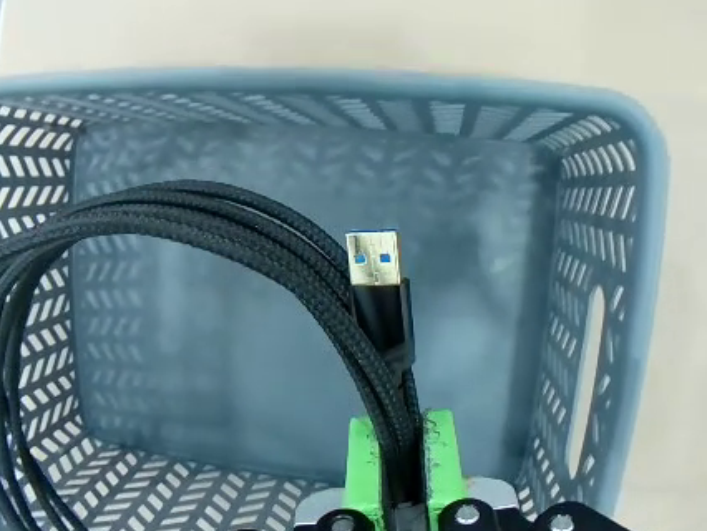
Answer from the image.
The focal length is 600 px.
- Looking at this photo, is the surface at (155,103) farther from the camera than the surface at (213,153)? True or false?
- false
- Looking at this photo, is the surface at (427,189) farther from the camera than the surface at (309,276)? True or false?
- true
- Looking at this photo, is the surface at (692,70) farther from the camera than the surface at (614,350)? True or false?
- true
